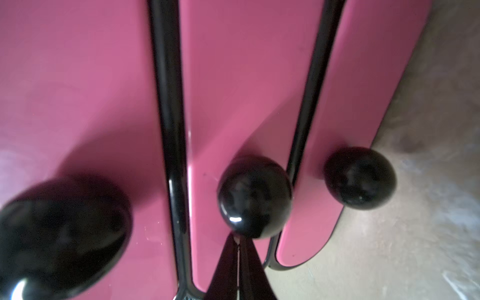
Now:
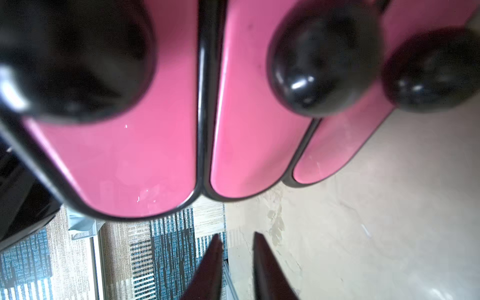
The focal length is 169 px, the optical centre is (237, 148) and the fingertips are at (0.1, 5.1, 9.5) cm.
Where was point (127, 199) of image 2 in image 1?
[136, 272]
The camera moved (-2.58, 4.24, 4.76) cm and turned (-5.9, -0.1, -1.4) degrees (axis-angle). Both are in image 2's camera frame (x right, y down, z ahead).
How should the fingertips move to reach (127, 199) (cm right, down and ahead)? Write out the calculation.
Match in image 1: (136, 272)
Lens distortion: small, but non-square pixels can throw off triangulation
Depth ≈ 7.9 cm
Right of the camera ≈ -5.1 cm
Down from the camera ≈ 2.2 cm
Offset = (right, down, depth) − fingertips = (-5.1, 2.2, 7.9) − (0.1, 5.1, 9.5) = (-5.2, -2.9, -1.6) cm
Would the fingertips close on that exact spot? no
